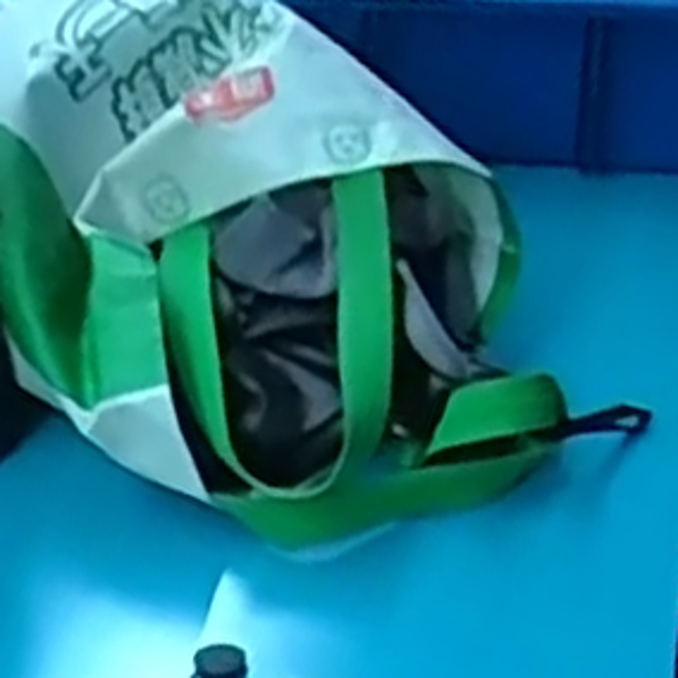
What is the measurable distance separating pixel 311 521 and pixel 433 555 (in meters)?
0.058

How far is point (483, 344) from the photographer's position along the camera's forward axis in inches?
29.51

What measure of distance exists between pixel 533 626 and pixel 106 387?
0.724 ft

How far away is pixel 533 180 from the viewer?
83.5 centimetres

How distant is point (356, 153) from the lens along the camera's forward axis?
0.692 metres

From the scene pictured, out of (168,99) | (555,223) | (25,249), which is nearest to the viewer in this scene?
(25,249)

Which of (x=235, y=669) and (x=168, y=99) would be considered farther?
(x=168, y=99)

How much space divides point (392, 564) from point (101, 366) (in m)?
0.155

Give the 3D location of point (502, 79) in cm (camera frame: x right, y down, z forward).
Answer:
(9.2, -14.6, 88.9)

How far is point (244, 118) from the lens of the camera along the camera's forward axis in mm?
691

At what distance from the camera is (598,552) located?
685mm

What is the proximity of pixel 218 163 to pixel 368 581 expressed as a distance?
0.203m

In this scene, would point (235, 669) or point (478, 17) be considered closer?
point (235, 669)

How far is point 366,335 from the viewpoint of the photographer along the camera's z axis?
0.653 meters

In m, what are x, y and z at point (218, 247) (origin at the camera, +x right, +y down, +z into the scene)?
(-0.055, -0.042, 0.702)

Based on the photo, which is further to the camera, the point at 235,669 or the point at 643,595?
the point at 643,595

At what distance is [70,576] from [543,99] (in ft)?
1.301

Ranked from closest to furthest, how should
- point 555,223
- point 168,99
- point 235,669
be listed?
point 235,669 < point 168,99 < point 555,223

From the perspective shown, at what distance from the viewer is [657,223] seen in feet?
2.712

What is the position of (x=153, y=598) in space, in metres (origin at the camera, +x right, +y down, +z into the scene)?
(-0.085, 0.119, 0.689)

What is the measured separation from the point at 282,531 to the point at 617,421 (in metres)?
0.160

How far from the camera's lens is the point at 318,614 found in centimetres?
67.6

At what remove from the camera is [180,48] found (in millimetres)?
731
